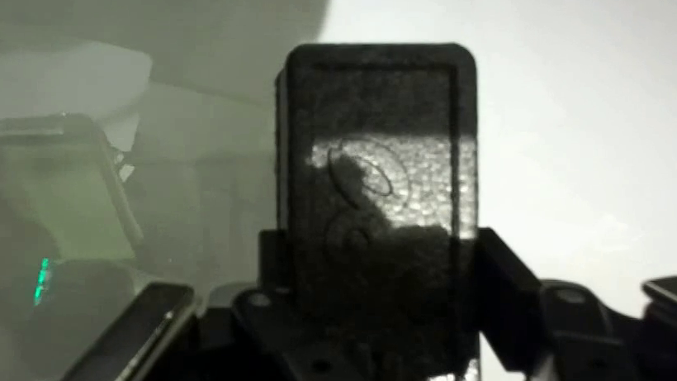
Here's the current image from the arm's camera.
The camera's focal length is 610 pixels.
Straight-line distance, the duster near (383, 155) to pixel (235, 303): 59 millimeters.
Pixel (300, 207) sits 152 millimeters from the camera.
Out of pixel (453, 113) and pixel (125, 335), closest to the camera is pixel (125, 335).
Given the duster near (383, 155) and pixel (235, 303), the farther one from the lens is the duster near (383, 155).
